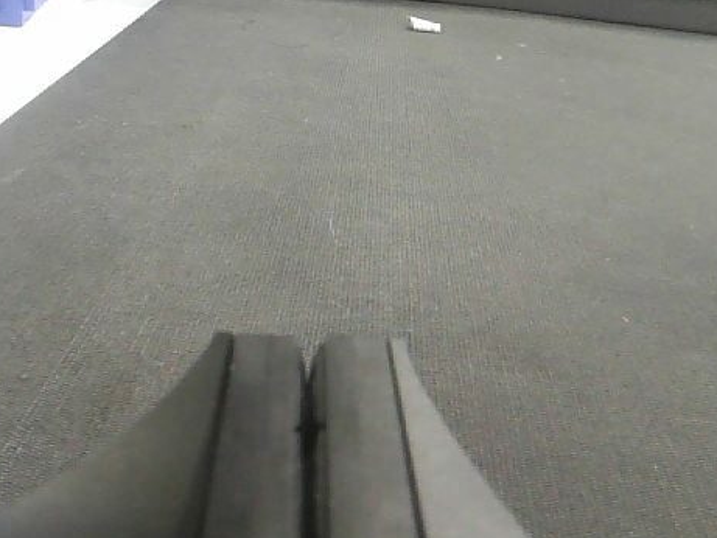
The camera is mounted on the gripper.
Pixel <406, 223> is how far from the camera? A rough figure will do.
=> 0.44 meters.
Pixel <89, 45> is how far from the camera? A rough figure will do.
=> 0.70 meters.
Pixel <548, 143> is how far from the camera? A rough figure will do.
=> 0.59 meters.
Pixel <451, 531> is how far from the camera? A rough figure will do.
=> 0.08 meters.
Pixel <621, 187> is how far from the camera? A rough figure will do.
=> 0.53 meters.
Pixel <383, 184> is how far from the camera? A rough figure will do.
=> 0.48 meters.
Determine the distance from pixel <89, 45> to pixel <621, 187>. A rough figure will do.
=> 0.49 meters.
